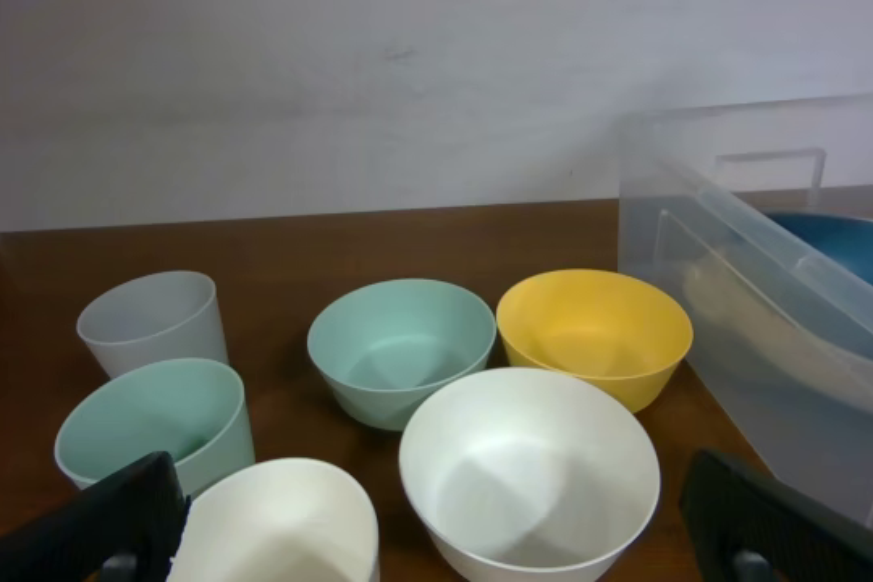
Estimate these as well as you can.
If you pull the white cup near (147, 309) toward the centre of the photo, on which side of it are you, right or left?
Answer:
right
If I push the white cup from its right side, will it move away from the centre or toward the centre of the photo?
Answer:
away from the centre
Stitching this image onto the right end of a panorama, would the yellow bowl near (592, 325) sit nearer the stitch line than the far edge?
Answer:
no
